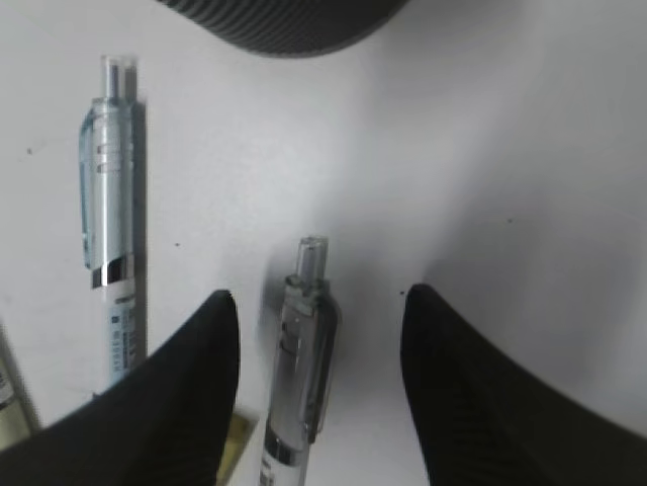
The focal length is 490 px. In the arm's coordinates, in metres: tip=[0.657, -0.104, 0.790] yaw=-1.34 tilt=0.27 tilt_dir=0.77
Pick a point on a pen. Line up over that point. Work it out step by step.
Pen: at (300, 354)
Going straight down, the gripper lands at: (322, 322)
Gap right in the picture ~ -0.005 m
Gap up in the picture ~ -0.008 m
Picture right, in the arm's axes = (cos(yaw), sin(yaw)) = (cos(-1.34), sin(-1.34)) = (0.229, -0.973)
Picture up, in the arm's axes = (-sin(yaw), cos(yaw)) = (0.973, 0.229)
Move = gap right * picture right + gap up * picture up = -0.005 * (0.229, -0.973) + (-0.008) * (0.973, 0.229) = (-0.009, 0.003) m
Target = tip + move = (0.657, -0.104) + (-0.009, 0.003) = (0.648, -0.101) m
Length of the move = sqrt((-0.009)**2 + 0.003**2) = 0.009 m
Lined up already (within 0.02 m)? 0.009 < 0.02, so yes
